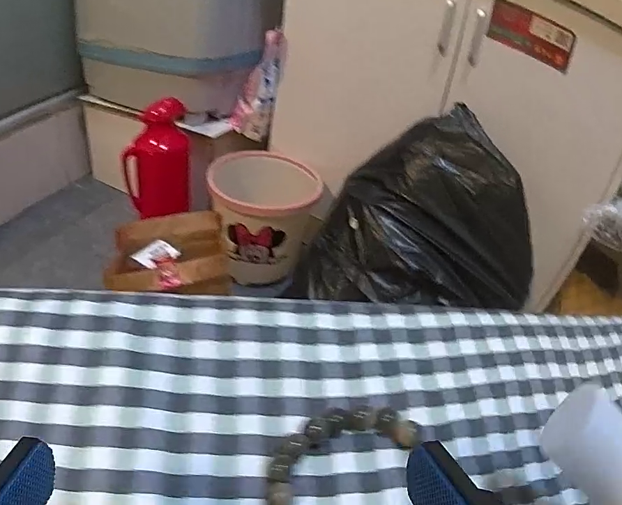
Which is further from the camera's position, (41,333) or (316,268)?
(316,268)

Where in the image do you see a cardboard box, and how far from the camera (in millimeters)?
(170, 255), 628 millimeters

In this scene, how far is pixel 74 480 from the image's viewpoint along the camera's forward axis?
127mm

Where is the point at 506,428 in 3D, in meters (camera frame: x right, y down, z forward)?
(0.103, 0.083, 0.189)

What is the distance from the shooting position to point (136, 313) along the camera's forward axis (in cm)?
19.3

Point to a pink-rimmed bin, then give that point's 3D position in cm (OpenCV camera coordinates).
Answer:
(263, 215), at (-8.9, -7.0, 81.2)

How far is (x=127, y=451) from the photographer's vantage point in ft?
0.47

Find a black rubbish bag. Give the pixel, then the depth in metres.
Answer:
(427,219), 0.702 metres

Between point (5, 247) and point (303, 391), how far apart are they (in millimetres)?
1078

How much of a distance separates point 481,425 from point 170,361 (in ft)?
0.50

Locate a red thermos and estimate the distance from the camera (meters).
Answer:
(159, 161), 0.818 meters

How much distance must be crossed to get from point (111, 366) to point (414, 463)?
133mm

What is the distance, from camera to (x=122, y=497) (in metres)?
0.13

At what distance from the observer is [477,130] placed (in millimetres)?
658

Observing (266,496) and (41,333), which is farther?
(41,333)

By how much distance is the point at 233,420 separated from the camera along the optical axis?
0.17m

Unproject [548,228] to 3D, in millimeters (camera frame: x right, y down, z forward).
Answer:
(455, -61, 733)

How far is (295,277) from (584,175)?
1.917ft

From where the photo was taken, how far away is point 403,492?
0.515 feet

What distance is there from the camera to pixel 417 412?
0.19 meters

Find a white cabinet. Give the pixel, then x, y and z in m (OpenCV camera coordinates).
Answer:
(468, 66), at (0.286, -0.330, 0.671)

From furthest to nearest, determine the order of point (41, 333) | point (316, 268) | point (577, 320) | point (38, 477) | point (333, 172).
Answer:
point (333, 172)
point (316, 268)
point (577, 320)
point (41, 333)
point (38, 477)

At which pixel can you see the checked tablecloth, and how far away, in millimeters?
(142, 387), 166 millimeters
